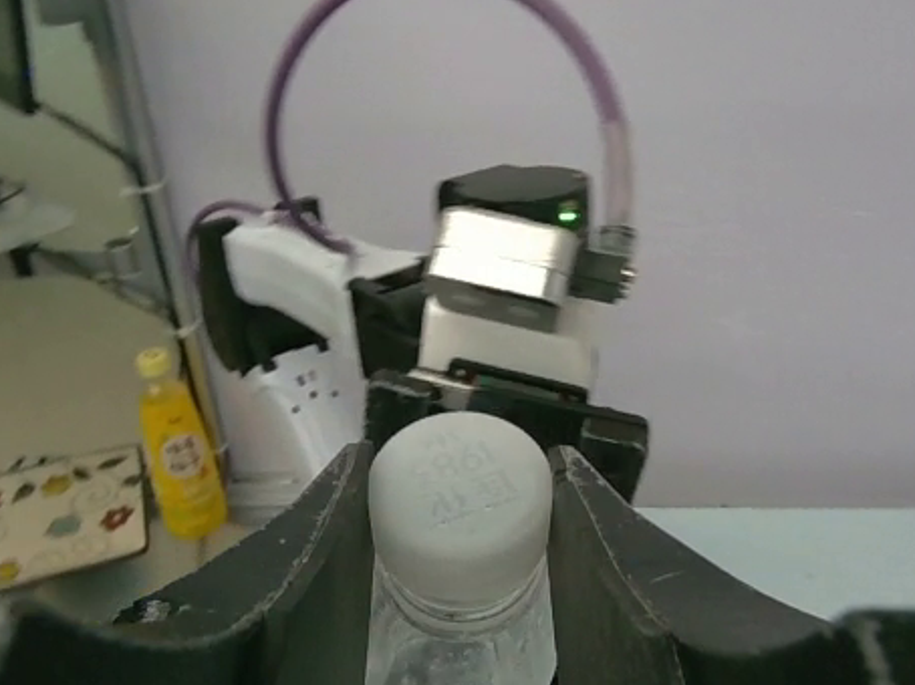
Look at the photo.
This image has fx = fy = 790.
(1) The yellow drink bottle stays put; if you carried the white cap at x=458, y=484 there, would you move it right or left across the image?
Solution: left
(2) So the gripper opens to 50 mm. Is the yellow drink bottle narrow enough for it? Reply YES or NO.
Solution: NO
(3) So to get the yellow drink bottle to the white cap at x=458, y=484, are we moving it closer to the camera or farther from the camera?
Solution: closer
